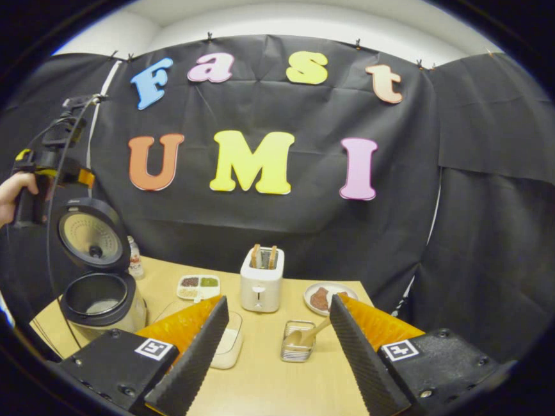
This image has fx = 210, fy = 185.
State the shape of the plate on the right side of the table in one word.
Round
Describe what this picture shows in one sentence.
A fisheye view past two gripper fingers shows a light wooden table with a toaster, a pot with its lid open, and several dishes and containers, in front of a black curtain with colorful letters spelling "Fast UMI".
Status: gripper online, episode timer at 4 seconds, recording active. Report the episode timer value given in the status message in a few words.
4 seconds
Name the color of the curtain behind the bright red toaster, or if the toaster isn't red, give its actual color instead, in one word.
White
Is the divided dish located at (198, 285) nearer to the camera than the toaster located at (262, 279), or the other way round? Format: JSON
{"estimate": "toaster"}
